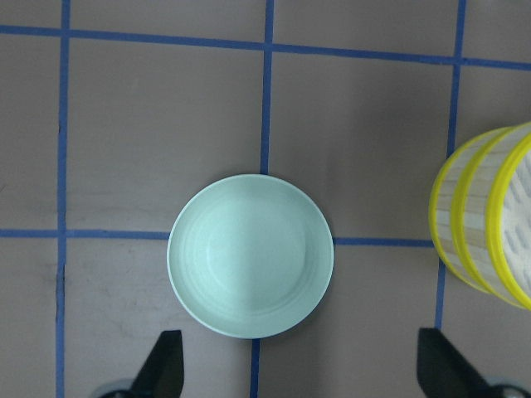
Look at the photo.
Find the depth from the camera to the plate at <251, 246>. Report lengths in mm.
485 millimeters

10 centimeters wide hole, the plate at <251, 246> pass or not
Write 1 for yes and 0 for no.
0

